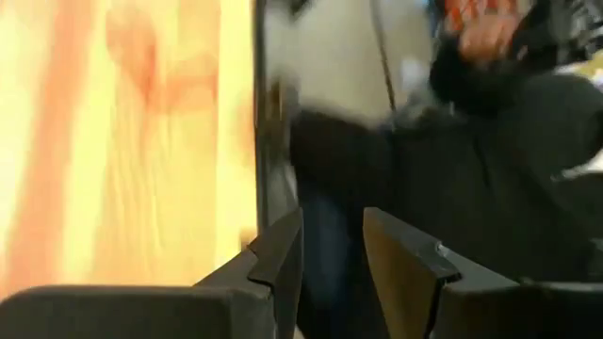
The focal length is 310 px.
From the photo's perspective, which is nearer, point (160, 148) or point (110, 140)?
point (110, 140)

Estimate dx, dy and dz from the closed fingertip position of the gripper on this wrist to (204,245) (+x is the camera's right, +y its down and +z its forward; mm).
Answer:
(-96, 44, 154)

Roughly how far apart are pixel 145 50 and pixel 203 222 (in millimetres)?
163

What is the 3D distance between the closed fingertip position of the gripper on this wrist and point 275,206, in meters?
0.220

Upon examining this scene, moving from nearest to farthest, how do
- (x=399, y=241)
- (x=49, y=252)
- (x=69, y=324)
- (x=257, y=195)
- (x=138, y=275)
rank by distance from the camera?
(x=69, y=324), (x=399, y=241), (x=49, y=252), (x=138, y=275), (x=257, y=195)

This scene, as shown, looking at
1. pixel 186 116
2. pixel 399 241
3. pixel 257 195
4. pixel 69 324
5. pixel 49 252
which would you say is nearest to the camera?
pixel 69 324

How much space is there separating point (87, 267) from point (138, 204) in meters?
0.054

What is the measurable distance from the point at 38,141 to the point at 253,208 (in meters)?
0.174

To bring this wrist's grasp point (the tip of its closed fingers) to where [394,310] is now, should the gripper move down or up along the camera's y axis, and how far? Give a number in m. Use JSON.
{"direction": "down", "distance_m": 0.017}

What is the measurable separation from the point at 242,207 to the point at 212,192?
0.034 metres

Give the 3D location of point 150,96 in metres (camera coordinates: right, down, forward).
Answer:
(-0.133, -0.066, 0.263)

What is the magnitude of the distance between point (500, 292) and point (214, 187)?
10.42 inches

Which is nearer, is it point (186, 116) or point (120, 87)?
point (120, 87)

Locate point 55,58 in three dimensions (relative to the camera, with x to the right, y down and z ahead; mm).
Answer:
(-184, -84, 223)

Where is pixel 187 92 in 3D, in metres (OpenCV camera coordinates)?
(-0.110, -0.076, 0.288)

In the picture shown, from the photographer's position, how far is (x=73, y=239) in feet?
0.670

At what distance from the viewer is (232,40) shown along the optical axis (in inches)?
13.39

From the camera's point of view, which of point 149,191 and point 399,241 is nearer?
point 399,241

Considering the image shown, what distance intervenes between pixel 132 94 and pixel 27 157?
87 millimetres

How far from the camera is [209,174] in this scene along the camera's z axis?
28.3cm

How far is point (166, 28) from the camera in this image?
29.0 centimetres

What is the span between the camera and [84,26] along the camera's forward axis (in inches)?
9.52

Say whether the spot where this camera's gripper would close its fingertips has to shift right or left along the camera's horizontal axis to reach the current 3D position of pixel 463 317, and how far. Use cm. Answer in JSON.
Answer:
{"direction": "right", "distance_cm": 1.7}

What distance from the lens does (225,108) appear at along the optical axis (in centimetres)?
31.3

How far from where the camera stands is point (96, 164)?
0.224 metres

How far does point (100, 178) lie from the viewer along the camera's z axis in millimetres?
223

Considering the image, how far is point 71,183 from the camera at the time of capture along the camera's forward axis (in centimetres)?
21.1
